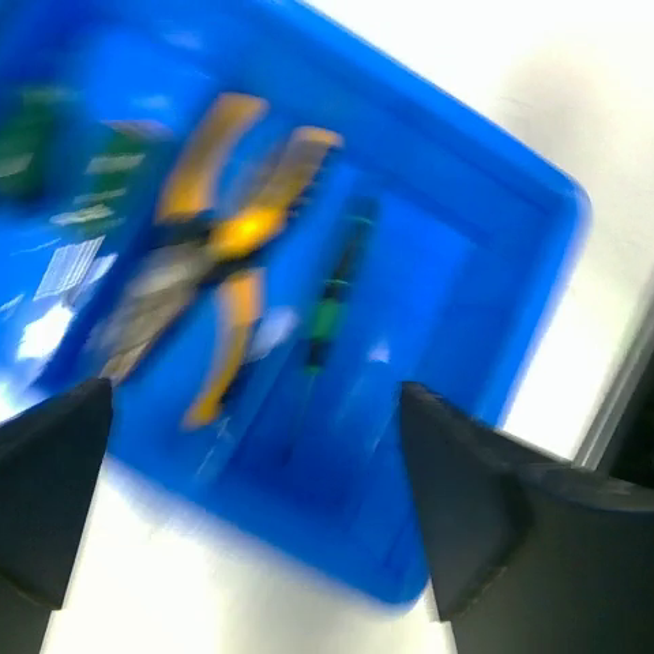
[request] Left/right offset of the yellow-and-black pliers with respect to the end effector?
[reply] Left 2.9 centimetres.
[request] Looking at the image, does the blue tray at (477, 224) sit to the right of the end effector? True or false?
[reply] True.
[request] From the tips of the fingers, how far forward along the approach axis is the blue tray at (477, 224)?
[reply] 13.9 centimetres.
[request] Given the gripper's current pointing direction, how far ahead of the fingertips is the yellow-and-black pliers?
[reply] 11.0 centimetres.
